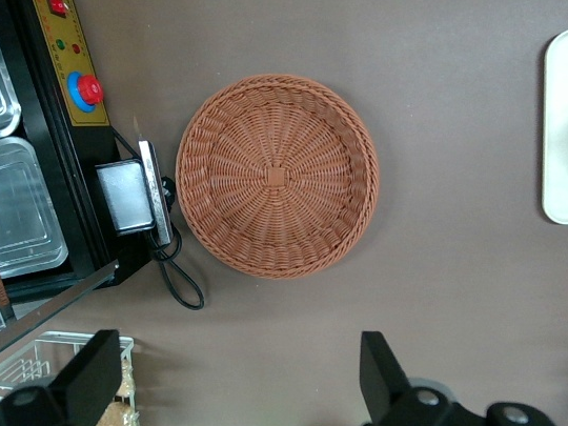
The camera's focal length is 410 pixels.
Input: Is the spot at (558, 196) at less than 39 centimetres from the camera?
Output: no
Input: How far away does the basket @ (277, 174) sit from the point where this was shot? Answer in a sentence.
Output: That's 61.3 centimetres.
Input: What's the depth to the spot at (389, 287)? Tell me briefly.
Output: Roughly 65.1 centimetres from the viewpoint.
